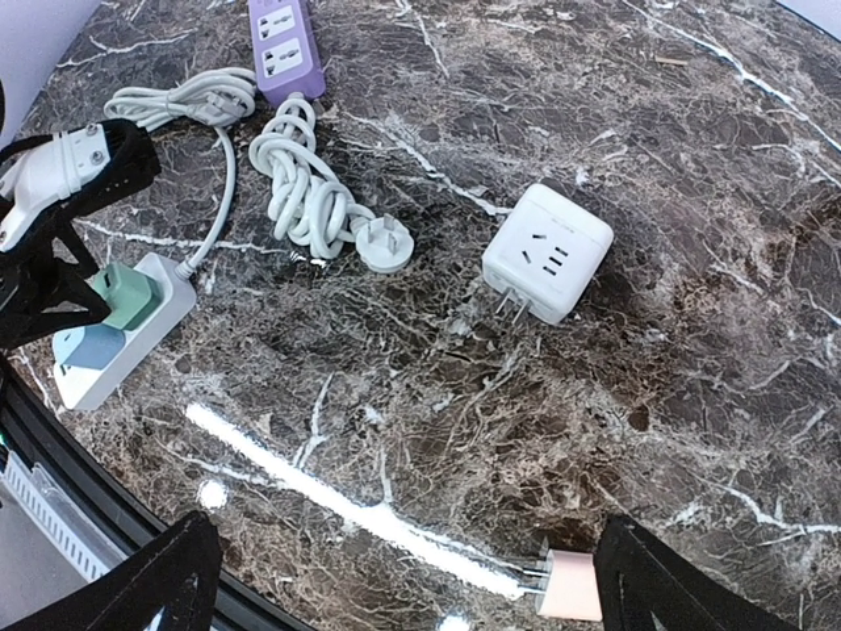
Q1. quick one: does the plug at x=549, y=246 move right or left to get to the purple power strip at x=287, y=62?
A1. left

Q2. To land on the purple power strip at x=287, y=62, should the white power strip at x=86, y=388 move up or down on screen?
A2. up

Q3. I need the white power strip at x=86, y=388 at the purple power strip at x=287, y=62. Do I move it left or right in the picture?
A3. right

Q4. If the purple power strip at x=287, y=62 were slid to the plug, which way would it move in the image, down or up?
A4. down

